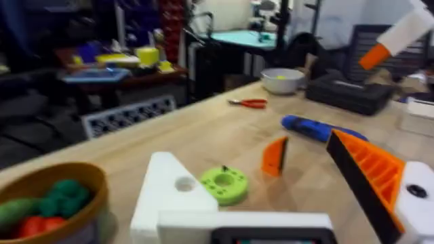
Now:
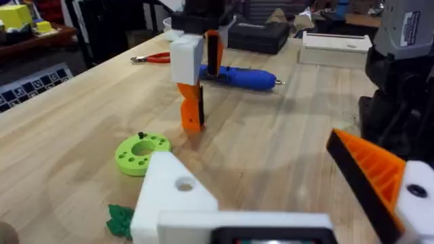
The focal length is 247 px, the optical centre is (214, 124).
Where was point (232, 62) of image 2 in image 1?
[321, 117]
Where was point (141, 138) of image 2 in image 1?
[224, 171]
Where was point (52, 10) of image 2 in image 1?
[172, 52]
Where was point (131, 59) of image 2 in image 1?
[228, 101]
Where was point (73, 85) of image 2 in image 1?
[178, 116]
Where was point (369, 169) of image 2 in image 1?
on the gripper
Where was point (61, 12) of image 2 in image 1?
[177, 54]
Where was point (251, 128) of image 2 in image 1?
[330, 186]
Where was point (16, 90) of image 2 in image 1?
[133, 111]
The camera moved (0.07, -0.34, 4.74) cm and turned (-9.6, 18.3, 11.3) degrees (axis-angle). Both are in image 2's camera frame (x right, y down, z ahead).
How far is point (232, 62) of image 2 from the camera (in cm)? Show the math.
Match in image 1: (321, 117)
Lens distortion: small
Corrected for the turn = (321, 117) rotated by (9.6, -18.3, -11.3) degrees = (231, 65)
Disparity in y = 65 - 62 = 3 px, too small to triangulate
Depth ≈ 74.2 cm
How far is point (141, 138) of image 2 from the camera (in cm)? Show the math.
Match in image 1: (224, 171)
Lens distortion: small
Corrected for the turn = (224, 171) rotated by (9.6, -18.3, -11.3) degrees = (149, 135)
Disparity in x = 149 - 141 = 8 px, too small to triangulate
Depth ≈ 42.0 cm
